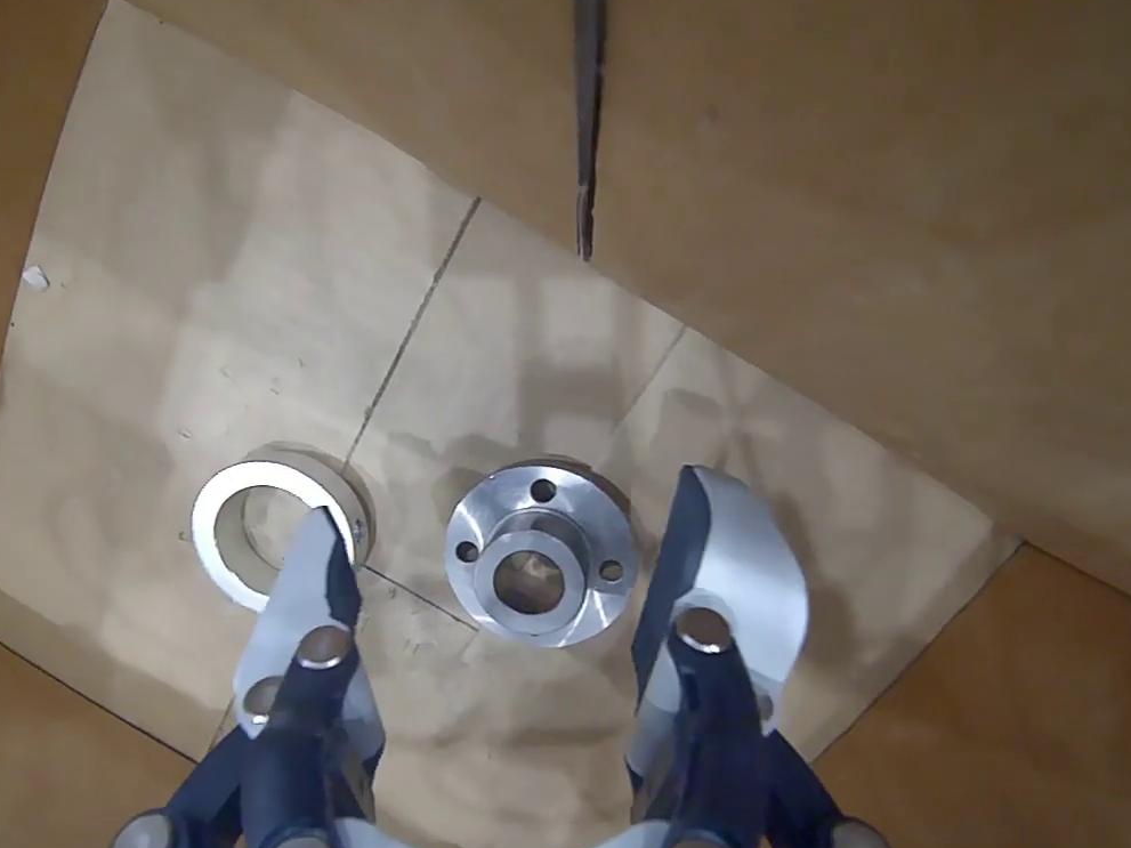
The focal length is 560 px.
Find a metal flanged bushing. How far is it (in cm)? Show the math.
Location: (542, 547)
Opposite edges: (446, 554), (636, 554)
Span in pixels = 636 - 446 = 190 px
Real span ~ 5.5 cm
Depth = focal length * real span / span in pixels = 560 * 5.5 / 190 = 16.2 cm
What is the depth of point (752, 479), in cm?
15.6
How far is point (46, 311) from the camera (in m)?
0.16
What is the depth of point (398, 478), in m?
0.17
